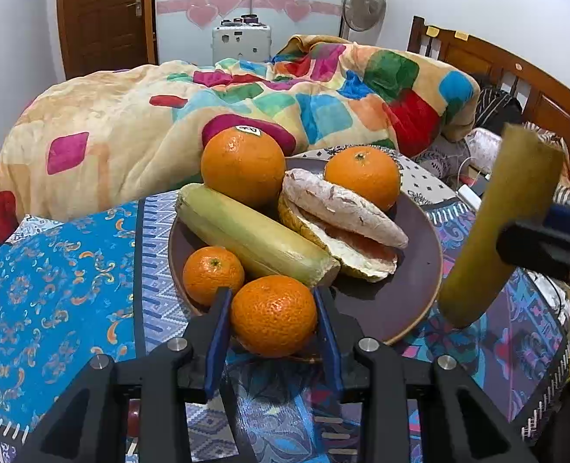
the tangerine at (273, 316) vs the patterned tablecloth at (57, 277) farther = The patterned tablecloth
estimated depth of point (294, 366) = 13.4 cm
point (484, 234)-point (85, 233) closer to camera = Point (484, 234)
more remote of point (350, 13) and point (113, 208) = Point (350, 13)
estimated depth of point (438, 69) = 47.8 cm
